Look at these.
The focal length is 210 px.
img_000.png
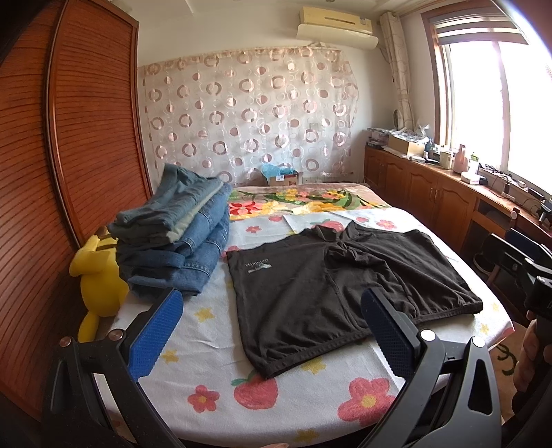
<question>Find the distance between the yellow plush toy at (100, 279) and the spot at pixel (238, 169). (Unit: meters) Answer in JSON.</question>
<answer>{"value_m": 1.82}</answer>
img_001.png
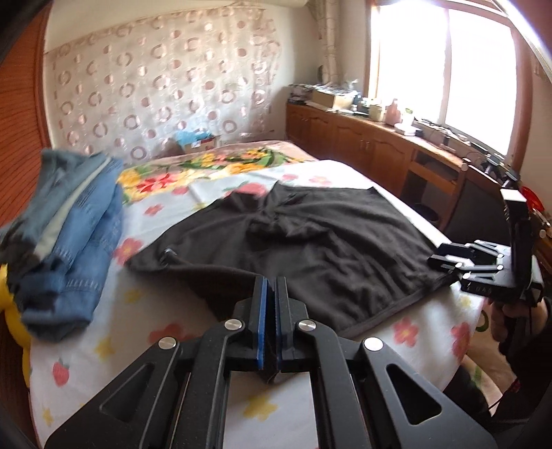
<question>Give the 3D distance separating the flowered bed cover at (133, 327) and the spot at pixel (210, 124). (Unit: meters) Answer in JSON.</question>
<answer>{"value_m": 2.00}</answer>
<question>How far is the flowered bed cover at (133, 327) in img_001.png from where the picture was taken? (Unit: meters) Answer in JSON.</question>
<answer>{"value_m": 0.17}</answer>
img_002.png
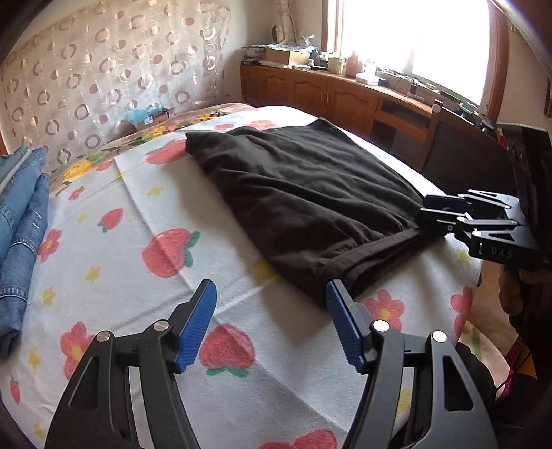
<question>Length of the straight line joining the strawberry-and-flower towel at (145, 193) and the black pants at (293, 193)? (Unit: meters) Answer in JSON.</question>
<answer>{"value_m": 0.16}</answer>
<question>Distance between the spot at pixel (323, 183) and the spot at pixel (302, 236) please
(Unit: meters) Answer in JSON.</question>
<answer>{"value_m": 0.07}</answer>
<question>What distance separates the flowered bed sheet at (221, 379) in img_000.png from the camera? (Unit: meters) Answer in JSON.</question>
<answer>{"value_m": 0.19}</answer>
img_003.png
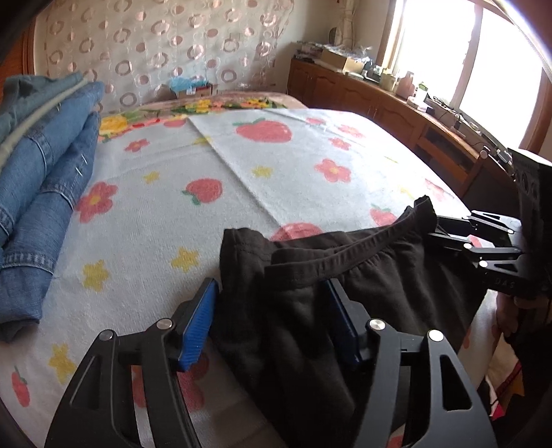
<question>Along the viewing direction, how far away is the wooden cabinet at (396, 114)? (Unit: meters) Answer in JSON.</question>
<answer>{"value_m": 1.02}</answer>
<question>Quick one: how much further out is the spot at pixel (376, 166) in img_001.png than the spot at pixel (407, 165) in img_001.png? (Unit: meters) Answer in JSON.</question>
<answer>{"value_m": 0.23}</answer>
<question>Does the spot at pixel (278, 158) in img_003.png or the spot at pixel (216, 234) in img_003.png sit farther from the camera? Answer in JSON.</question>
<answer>{"value": "spot at pixel (278, 158) in img_003.png"}</answer>
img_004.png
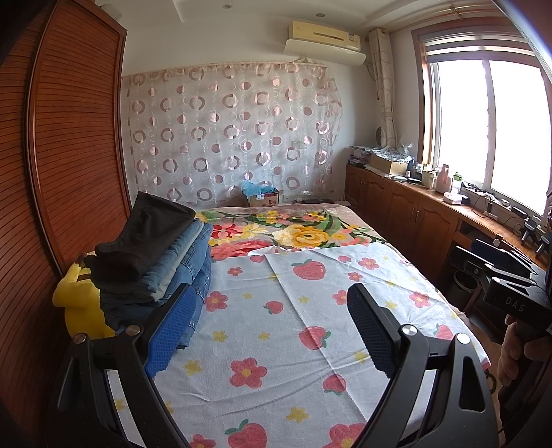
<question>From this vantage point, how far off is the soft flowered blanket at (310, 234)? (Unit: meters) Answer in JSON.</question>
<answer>{"value_m": 1.20}</answer>
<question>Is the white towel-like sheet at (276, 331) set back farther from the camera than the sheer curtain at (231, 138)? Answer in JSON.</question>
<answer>{"value": false}</answer>
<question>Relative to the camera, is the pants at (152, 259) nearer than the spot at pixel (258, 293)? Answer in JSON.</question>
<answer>{"value": true}</answer>
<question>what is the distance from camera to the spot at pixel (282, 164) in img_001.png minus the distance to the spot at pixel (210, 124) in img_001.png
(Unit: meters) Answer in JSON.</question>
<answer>{"value_m": -0.61}</answer>
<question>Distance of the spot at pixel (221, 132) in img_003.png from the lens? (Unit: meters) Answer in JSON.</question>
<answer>{"value_m": 0.24}</answer>
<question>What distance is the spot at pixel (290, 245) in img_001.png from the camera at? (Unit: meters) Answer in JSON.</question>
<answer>{"value_m": 0.26}</answer>
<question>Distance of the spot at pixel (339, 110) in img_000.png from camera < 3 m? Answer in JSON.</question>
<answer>{"value": true}</answer>
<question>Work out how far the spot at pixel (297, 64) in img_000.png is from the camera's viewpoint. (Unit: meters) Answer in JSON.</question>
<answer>{"value_m": 1.59}</answer>
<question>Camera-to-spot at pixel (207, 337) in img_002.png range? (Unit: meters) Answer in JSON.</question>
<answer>{"value_m": 0.12}</answer>
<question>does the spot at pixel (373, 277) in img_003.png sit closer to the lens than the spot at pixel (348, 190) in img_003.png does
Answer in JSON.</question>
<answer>{"value": true}</answer>
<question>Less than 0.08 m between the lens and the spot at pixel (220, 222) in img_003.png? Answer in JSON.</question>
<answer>{"value": false}</answer>
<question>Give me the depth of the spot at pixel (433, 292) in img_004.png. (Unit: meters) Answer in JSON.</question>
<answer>{"value_m": 0.37}</answer>
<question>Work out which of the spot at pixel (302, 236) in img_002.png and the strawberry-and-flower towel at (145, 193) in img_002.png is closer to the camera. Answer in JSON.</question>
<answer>{"value": "spot at pixel (302, 236) in img_002.png"}</answer>
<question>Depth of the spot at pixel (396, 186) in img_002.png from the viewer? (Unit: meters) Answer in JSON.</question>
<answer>{"value_m": 0.21}</answer>
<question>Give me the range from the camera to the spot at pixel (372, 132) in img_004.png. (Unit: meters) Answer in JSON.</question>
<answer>{"value_m": 2.06}</answer>
